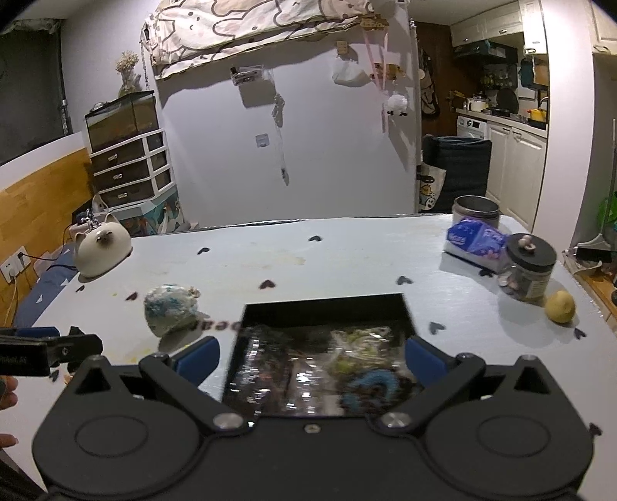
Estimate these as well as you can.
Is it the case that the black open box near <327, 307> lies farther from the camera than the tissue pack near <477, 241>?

no

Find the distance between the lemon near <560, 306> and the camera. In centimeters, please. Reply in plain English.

The z-distance from the camera to the lemon near <560, 306> is 32.3 centimeters.

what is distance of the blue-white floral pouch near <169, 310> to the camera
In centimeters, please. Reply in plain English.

The distance between the camera and the blue-white floral pouch near <169, 310> comes out to 38.3 centimeters.

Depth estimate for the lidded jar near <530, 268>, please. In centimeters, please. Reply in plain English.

Relative to the camera, the lidded jar near <530, 268> sits at a depth of 35.6 centimeters.

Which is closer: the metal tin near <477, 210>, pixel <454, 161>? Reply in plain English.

Looking at the metal tin near <477, 210> and pixel <454, 161>, what sits nearer the lens is the metal tin near <477, 210>.

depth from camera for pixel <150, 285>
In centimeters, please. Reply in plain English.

Pixel <150, 285> is at a depth of 54.1 centimeters.

